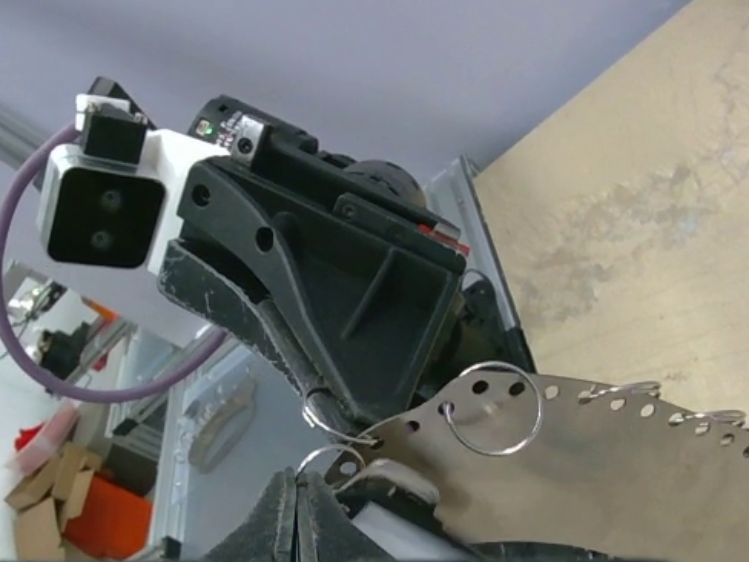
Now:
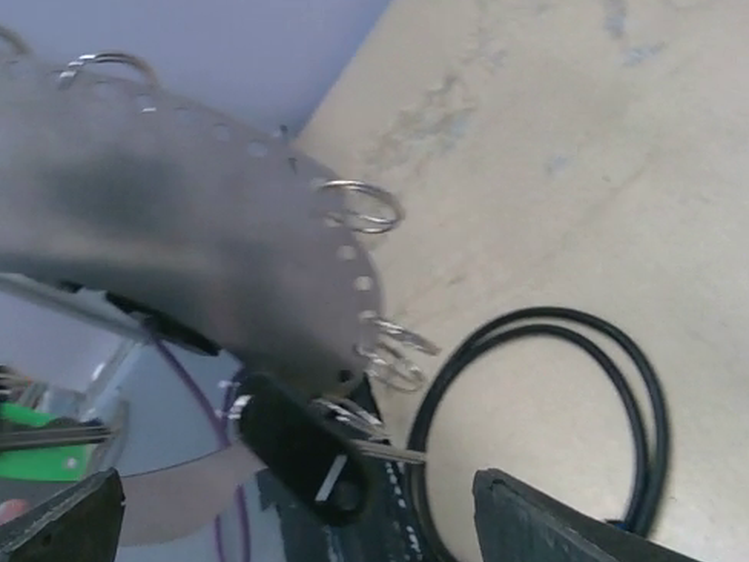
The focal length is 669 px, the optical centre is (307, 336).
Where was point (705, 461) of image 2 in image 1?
out of view
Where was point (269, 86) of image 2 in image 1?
[467, 117]
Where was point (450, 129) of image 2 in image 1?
[678, 223]
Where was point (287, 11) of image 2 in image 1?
[508, 52]
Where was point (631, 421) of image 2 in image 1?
out of view
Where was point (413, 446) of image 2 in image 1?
hidden
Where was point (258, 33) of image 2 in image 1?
[474, 67]
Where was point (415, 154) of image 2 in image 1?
[633, 235]
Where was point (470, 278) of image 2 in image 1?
[692, 380]
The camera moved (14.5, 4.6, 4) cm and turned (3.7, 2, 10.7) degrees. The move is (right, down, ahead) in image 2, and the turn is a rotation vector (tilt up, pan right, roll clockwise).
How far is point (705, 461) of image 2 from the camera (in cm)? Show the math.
In image 1: out of view, so can't triangulate
Estimated depth ≈ 26.1 cm
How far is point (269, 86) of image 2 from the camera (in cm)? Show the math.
In image 1: (467, 117)
Lens distortion: small
Corrected for the turn = (467, 117) rotated by (-3.7, -2, -10.7) degrees = (402, 142)
Disparity in x = 402 - 269 = 133 px
Pixels from centre = 402 - 307 = 95 px
Depth = (focal length * move right - pixels from centre * move ahead) / disparity = (669 * 14.5 - 95 * 4) / 133 = (9700.5 - 380) / 133 = 9320.5 / 133 = 70.1 cm
